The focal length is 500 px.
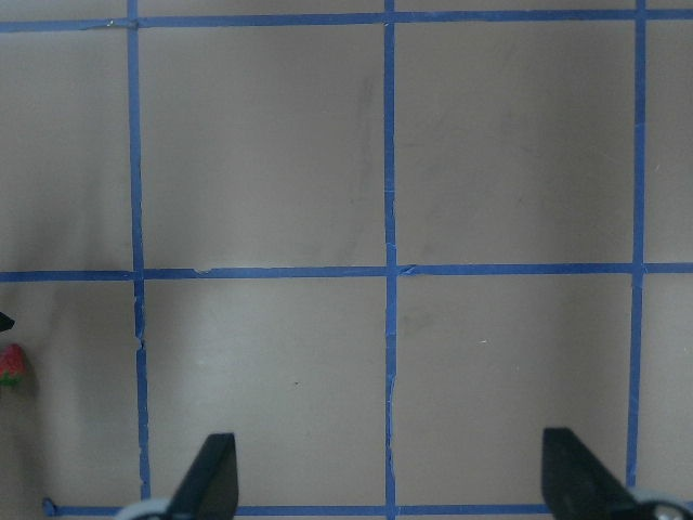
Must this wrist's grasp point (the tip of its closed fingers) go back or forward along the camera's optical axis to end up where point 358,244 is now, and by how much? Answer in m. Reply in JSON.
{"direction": "forward", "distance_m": 0.322}

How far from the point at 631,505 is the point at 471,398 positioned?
393 mm

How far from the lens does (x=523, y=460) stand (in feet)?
1.614

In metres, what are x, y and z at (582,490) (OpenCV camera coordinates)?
(0.056, 0.055, 0.121)

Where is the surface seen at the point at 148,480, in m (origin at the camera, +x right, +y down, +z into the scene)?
(-0.197, 0.216, 0.496)

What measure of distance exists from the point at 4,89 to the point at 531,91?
501mm

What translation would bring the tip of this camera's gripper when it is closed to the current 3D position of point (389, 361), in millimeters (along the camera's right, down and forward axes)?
(28, 39, 328)

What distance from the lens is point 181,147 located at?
0.479 meters

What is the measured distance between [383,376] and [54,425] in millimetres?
328

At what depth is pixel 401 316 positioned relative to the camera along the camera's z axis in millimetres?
486

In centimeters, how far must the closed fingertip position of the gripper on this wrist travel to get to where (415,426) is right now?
35.1

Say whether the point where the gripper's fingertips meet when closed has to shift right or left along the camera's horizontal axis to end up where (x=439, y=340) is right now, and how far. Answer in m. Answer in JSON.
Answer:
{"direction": "right", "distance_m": 0.076}

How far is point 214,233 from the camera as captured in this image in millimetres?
483

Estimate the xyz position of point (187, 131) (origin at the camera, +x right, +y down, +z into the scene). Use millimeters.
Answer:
(-152, -124, 479)

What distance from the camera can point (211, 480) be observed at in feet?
0.396

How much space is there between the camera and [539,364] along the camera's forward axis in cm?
48.7

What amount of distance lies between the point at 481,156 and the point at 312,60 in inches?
7.24

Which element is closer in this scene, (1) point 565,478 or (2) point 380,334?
(1) point 565,478

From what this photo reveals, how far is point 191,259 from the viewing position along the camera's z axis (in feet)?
1.591

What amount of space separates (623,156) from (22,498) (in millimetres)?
676

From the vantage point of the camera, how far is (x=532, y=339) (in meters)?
0.486

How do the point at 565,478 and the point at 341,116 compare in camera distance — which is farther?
the point at 341,116

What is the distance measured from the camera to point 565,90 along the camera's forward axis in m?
0.473

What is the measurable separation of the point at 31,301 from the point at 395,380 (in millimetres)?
362
